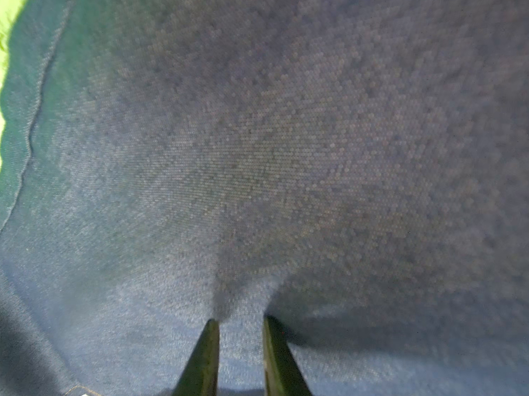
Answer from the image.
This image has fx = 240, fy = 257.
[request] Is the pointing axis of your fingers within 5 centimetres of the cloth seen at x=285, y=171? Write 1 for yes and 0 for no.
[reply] 0
